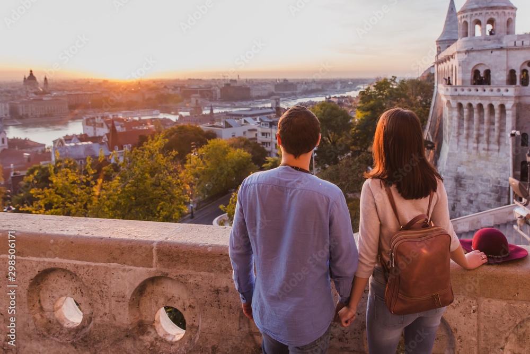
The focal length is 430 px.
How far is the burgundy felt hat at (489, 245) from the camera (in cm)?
181.9
